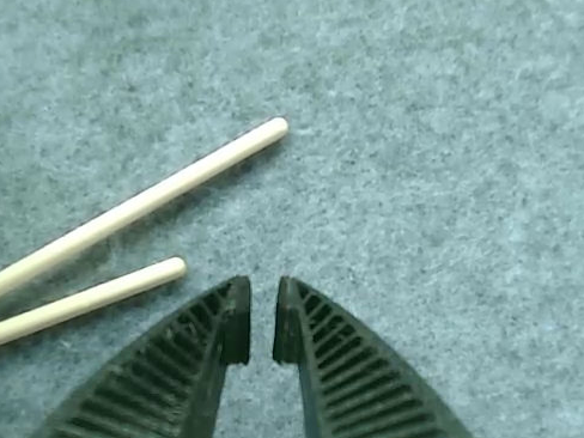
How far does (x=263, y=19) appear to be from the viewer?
0.23 m

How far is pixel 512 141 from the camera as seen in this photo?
231 mm

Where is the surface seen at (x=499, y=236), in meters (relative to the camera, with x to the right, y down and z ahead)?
(0.085, 0.007, 0.227)

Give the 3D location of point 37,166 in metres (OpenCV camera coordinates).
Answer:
(-0.103, -0.021, 0.215)

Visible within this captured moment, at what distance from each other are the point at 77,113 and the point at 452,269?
0.544 ft

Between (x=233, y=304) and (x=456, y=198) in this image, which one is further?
(x=456, y=198)

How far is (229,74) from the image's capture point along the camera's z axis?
224 mm

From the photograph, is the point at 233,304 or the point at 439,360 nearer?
the point at 233,304

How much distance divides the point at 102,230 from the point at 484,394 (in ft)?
0.52

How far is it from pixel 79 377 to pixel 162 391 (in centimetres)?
13.0

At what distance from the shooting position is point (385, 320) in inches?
8.68

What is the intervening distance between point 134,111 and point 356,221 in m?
0.10

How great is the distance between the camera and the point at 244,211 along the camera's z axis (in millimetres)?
220

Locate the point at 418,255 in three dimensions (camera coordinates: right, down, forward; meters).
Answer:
(0.051, 0.015, 0.224)

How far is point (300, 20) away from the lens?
0.23 metres

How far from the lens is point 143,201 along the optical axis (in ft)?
0.66

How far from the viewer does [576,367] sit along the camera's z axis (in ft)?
0.73

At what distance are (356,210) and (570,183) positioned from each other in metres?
0.09

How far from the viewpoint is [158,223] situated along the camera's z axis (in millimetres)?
216

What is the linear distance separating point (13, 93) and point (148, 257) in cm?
8.8
